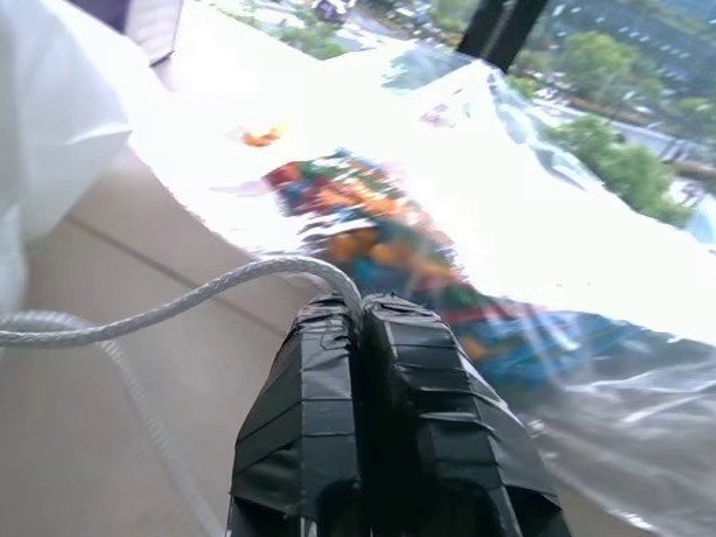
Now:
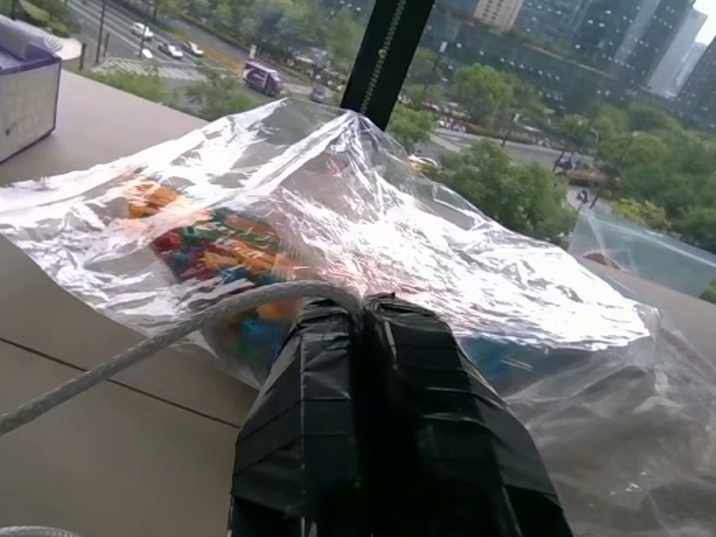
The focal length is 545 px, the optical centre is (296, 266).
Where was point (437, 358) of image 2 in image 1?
on the gripper
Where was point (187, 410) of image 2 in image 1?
hidden
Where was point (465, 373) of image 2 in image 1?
on the gripper
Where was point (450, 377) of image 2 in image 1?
on the gripper
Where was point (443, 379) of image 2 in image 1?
on the gripper
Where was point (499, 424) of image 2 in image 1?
on the gripper
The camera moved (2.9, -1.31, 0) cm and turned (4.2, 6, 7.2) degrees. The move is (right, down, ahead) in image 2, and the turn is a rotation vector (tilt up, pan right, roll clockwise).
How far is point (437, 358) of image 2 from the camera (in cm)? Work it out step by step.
Same point in image 1: it moves with the camera, so can't triangulate
Depth ≈ 7.1 cm
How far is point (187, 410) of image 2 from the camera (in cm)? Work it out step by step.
Same point in image 1: hidden, so can't triangulate
Depth ≈ 24.0 cm
